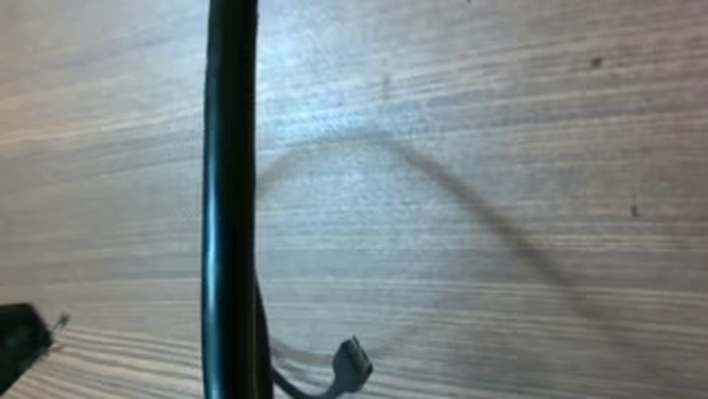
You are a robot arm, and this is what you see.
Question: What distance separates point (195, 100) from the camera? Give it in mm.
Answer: 375 mm

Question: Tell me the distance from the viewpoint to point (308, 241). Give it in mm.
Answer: 347 mm

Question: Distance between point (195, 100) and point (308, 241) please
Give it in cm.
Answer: 10.1 cm

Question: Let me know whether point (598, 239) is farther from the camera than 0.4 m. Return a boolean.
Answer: false

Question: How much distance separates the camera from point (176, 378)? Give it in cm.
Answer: 39.5 cm

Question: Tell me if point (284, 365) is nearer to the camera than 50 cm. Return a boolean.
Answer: true

